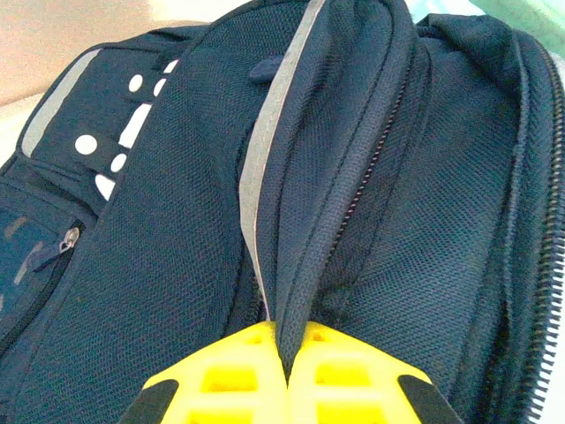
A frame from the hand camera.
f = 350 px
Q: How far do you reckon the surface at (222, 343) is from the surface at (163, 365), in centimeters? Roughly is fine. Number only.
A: 5
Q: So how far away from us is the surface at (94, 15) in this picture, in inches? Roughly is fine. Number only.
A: 14
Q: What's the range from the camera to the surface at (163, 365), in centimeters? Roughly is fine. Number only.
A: 12
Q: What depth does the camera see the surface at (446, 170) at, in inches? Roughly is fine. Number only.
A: 4
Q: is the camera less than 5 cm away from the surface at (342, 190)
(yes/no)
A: No.
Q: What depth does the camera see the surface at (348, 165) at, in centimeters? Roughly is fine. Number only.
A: 8
